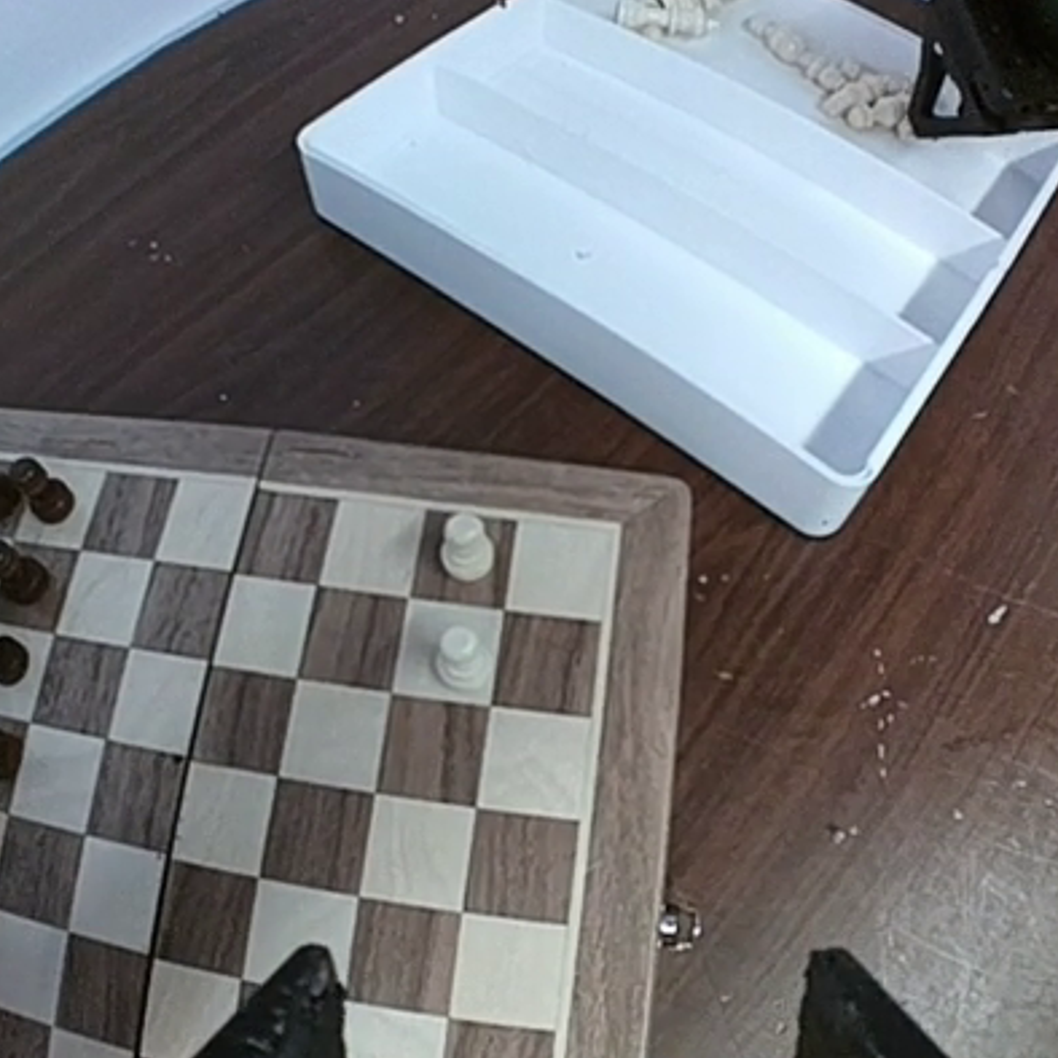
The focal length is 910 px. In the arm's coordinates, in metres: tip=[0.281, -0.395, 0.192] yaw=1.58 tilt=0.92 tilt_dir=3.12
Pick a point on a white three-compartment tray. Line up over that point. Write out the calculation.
White three-compartment tray: pixel (763, 275)
Where the gripper would land: (554, 983)
Gap right in the picture ≈ 0.082 m
Gap up in the picture ≈ 0.261 m
Picture right, in the arm's axes = (cos(yaw), sin(yaw)) = (cos(1.58), sin(1.58)) = (-0.009, 1.000)
Picture up, in the arm's axes = (-sin(yaw), cos(yaw)) = (-1.000, -0.009)
Move = gap right × picture right + gap up × picture up = 0.082 × (-0.009, 1.000) + 0.261 × (-1.000, -0.009) = (-0.262, 0.080) m
Goal = tip + move = (0.281, -0.395) + (-0.262, 0.080) = (0.019, -0.315) m
Length of the move = √((-0.262)² + 0.080²) = 0.274 m
Lined up to begin with (within 0.02 m)? 0.274 ≥ 0.02, so no
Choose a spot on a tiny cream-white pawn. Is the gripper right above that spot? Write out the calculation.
Tiny cream-white pawn: pixel (465, 554)
Where the gripper would land: (554, 983)
Gap right in the picture ≈ -0.028 m
Gap up in the picture ≈ 0.121 m
Picture right, in the arm's axes = (cos(yaw), sin(yaw)) = (cos(1.58), sin(1.58)) = (-0.009, 1.000)
Picture up, in the arm's axes = (-sin(yaw), cos(yaw)) = (-1.000, -0.009)
Move = gap right × picture right + gap up × picture up = -0.028 × (-0.009, 1.000) + 0.121 × (-1.000, -0.009) = (-0.121, -0.029) m
Goal = tip + move = (0.281, -0.395) + (-0.121, -0.029) = (0.160, -0.424) m
Length of the move = √((-0.121)² + (-0.029)²) = 0.124 m
Lined up (within 0.02 m)? 0.124 ≥ 0.02, so no
